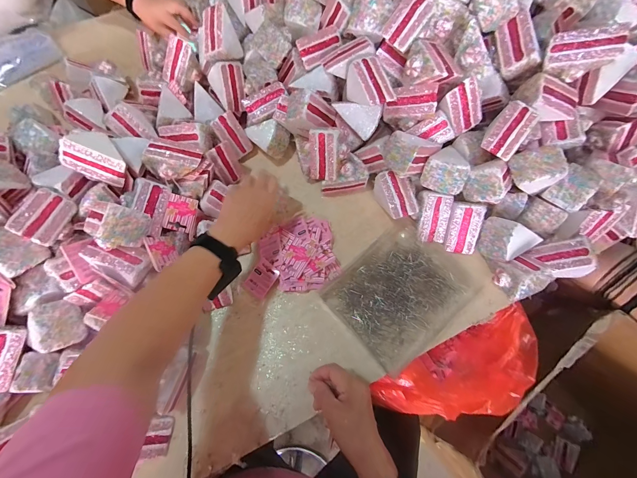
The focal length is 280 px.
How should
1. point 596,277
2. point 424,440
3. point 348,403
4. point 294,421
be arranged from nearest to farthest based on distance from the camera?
point 348,403 → point 294,421 → point 596,277 → point 424,440

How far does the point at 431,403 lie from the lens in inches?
18.84

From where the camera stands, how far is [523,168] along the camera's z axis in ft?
1.48

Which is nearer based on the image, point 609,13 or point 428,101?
point 428,101

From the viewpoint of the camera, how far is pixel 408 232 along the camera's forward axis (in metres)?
0.53

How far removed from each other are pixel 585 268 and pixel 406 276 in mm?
288

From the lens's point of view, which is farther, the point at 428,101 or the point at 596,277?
the point at 596,277

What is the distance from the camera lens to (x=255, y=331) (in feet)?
1.57

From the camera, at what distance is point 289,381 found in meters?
0.45

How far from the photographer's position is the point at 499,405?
1.698 ft

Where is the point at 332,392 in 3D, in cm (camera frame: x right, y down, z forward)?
(1.8, 20.0, 36.1)

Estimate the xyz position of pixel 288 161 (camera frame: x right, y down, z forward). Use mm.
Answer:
(-64, -169, 608)

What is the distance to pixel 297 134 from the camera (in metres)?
0.58

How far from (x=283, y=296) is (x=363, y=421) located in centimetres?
22.9

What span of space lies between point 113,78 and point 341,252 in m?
0.69

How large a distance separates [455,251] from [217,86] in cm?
57.3

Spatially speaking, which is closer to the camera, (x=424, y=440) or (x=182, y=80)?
(x=182, y=80)

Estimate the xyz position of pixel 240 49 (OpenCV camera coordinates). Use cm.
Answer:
(-16.2, -39.5, 58.0)

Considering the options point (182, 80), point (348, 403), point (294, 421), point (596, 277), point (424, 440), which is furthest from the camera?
point (424, 440)

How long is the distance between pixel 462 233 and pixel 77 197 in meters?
0.66

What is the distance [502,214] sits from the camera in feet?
1.67

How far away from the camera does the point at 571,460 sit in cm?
130.2

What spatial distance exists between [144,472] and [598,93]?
0.94 m
